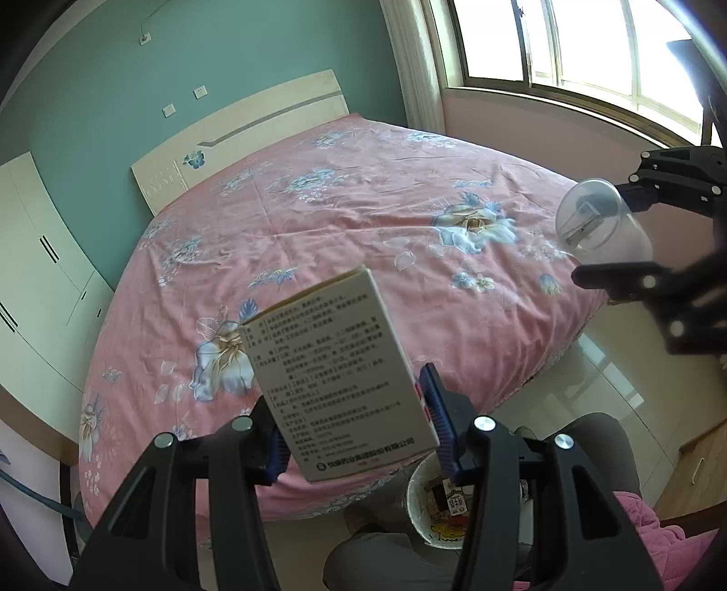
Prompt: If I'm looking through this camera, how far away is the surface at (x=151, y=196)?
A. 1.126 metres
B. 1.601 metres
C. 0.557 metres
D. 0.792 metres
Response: B

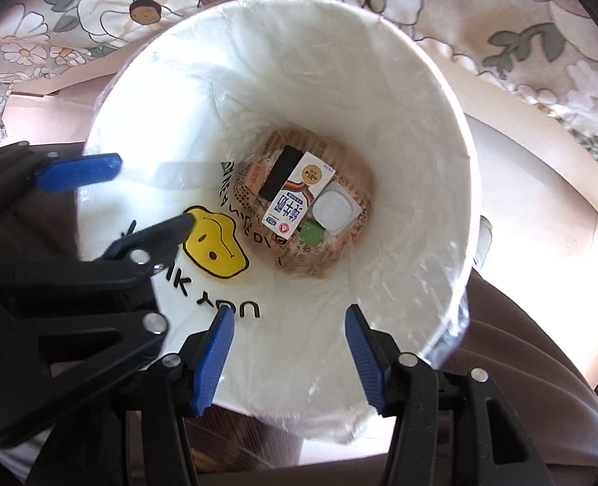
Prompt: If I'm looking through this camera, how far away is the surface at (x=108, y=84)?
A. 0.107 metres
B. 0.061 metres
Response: A

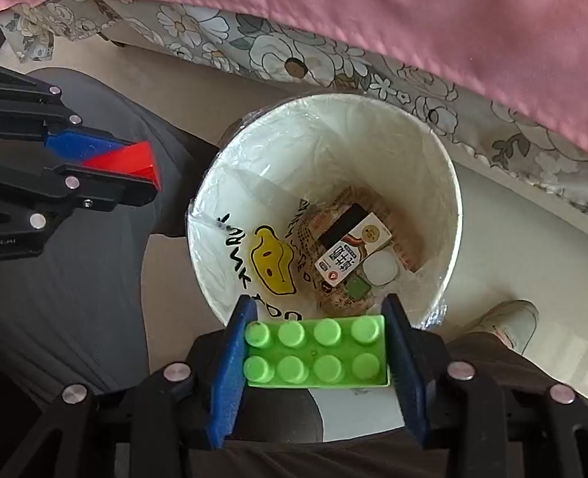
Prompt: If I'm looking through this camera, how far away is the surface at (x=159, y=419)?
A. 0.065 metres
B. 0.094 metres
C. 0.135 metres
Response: A

